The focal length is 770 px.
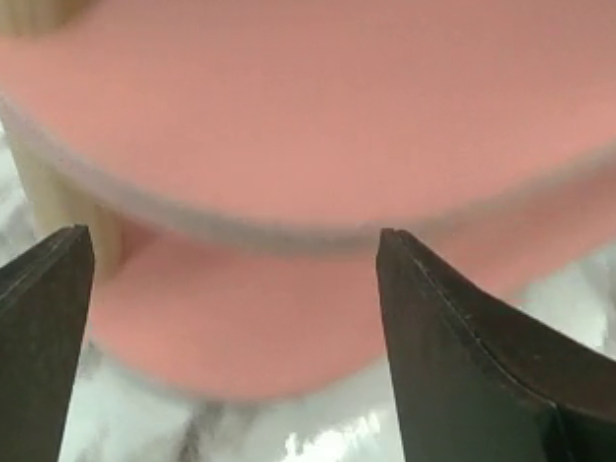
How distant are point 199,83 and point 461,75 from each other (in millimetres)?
63

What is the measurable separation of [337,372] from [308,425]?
1.04 inches

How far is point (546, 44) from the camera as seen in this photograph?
189mm

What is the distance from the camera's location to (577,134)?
0.178 m

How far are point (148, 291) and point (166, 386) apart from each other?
1.69 inches

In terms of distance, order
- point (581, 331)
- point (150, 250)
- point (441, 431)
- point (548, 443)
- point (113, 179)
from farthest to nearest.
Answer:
point (581, 331)
point (150, 250)
point (113, 179)
point (441, 431)
point (548, 443)

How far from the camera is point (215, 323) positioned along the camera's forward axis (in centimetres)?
31.5

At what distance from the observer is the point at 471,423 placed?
0.089 meters

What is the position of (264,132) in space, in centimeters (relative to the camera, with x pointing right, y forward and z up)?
(-1.0, 17.0, 2.2)

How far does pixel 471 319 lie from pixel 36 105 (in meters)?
0.109

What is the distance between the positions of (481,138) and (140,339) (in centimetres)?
18.0

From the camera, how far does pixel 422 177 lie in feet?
0.558

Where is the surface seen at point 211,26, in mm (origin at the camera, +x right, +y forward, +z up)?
(-23, 180, 49)

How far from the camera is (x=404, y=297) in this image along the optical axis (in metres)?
0.128

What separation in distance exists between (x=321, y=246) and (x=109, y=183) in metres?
0.047

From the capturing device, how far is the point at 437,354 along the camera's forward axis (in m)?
0.104

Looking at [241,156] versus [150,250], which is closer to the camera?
[241,156]

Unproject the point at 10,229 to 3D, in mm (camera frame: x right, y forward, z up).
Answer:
(-134, 341, 1)

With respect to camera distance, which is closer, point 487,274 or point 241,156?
point 241,156

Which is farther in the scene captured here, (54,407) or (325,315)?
(325,315)

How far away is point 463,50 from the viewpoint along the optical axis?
0.621ft

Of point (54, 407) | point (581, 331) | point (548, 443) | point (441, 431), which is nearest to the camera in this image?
point (548, 443)

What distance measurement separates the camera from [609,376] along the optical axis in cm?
8.2
